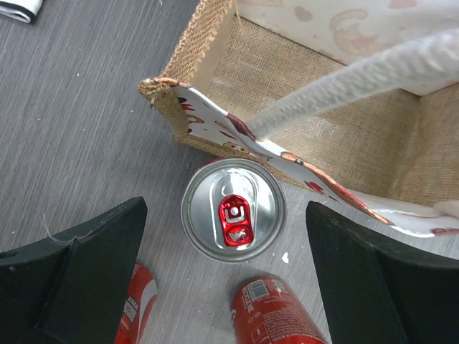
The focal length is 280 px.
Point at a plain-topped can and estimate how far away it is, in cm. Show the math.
Location: (233, 213)
Endpoints: (181, 210), (285, 210)
Size in the image = 285 - 181 = 104 px
True size ≈ 5.1 cm
Distance = focal length · true size / size in the image = 280 · 5.1 / 104 = 13.7 cm
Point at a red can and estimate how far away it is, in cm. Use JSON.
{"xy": [268, 314], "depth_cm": 20.2}
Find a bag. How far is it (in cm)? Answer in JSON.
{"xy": [374, 142], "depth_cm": 27.9}
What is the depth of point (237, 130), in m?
0.122
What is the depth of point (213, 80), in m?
0.263
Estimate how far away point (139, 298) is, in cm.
20.8
